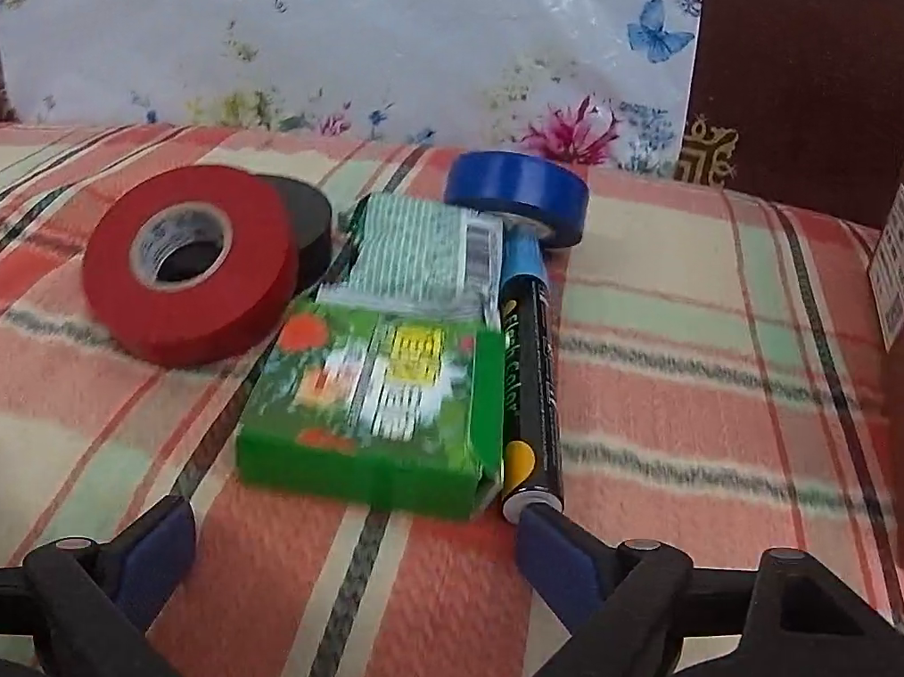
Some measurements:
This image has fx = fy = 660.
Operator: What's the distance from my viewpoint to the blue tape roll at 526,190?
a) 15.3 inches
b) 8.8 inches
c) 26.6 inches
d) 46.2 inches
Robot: b
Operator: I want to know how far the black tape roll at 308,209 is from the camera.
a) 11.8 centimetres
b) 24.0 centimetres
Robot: b
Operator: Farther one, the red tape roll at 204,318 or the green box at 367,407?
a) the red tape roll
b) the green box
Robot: a
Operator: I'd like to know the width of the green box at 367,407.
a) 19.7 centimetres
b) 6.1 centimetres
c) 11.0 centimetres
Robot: b
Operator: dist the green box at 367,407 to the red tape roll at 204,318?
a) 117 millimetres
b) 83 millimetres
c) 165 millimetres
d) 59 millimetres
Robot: d
